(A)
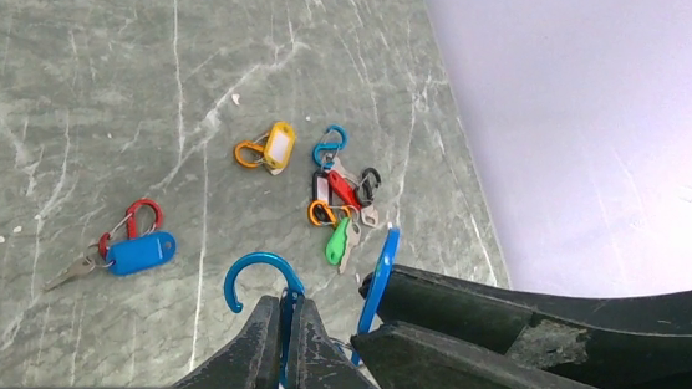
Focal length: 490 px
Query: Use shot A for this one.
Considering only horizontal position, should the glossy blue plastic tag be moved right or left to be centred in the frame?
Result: right
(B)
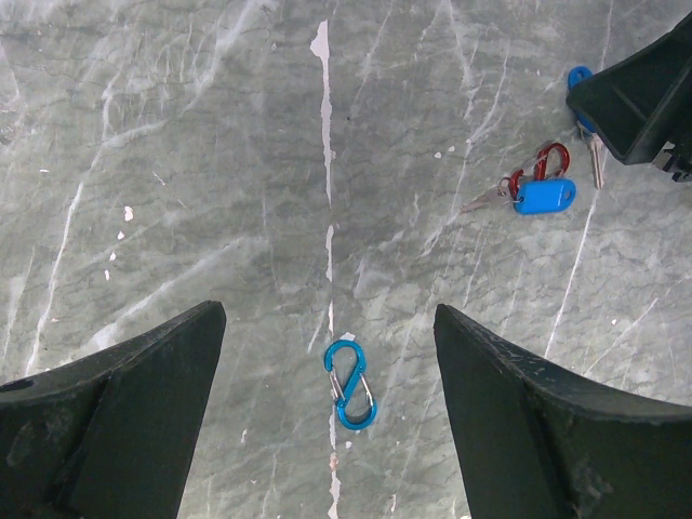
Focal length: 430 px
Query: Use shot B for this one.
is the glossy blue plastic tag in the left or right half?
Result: right
